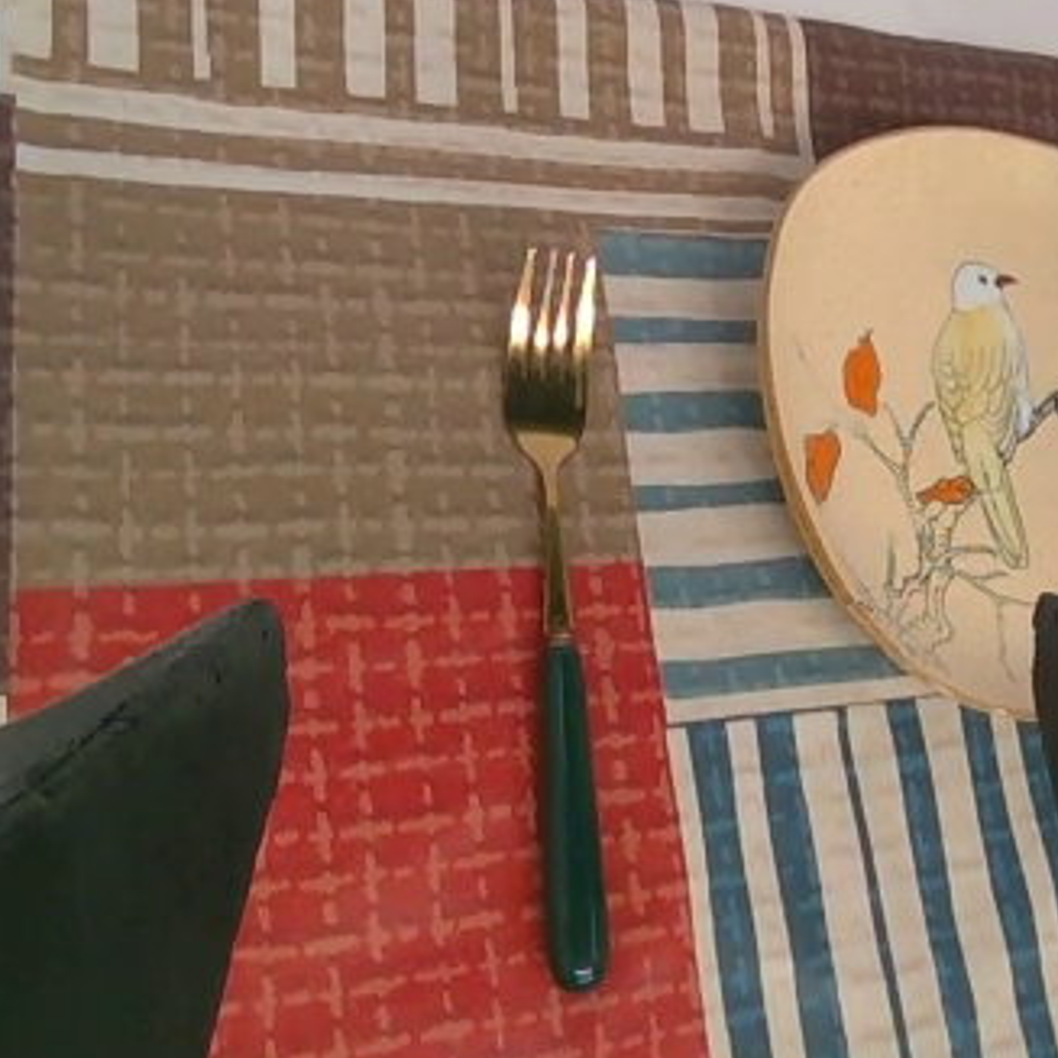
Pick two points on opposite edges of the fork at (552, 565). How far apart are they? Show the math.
Real size ≈ 19.7 cm
Endpoints: (546, 250), (561, 981)
Size in pixels = √((561 − 546)² + (981 − 250)²) = 731 px
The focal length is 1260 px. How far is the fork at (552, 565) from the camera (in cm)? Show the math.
Depth = focal length × real size ÷ size in pixels = 1260 × 19.7 ÷ 731 = 34.0 cm
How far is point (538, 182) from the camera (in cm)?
37.6
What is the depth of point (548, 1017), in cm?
29.9
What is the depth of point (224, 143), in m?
0.340
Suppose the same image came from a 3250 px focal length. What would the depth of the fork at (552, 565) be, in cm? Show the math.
Depth = focal length × real size ÷ size in pixels = 3250 × 19.7 ÷ 731 = 87.6 cm
